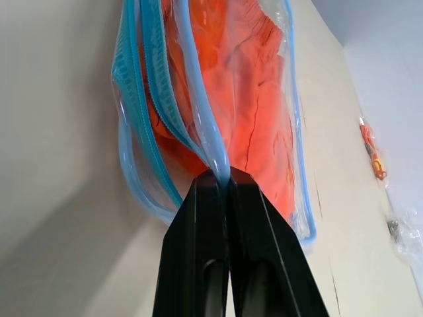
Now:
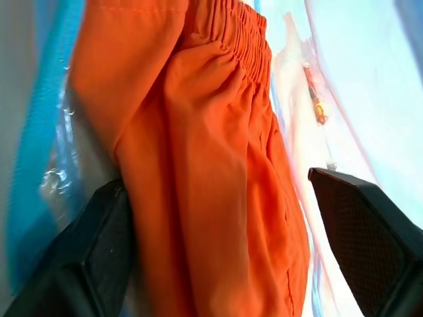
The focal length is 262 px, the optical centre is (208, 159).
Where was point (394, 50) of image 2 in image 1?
out of view
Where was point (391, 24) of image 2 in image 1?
out of view
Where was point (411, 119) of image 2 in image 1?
out of view
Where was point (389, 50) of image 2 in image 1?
out of view
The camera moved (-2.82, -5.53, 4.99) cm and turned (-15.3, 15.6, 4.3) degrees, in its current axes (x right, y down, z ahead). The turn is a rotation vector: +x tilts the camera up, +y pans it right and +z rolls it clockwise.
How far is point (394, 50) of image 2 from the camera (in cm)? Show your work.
Same point in image 1: out of view, so can't triangulate
Depth by eye ≈ 55.5 cm
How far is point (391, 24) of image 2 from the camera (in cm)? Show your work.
Same point in image 1: out of view, so can't triangulate
Depth by eye ≈ 56.1 cm
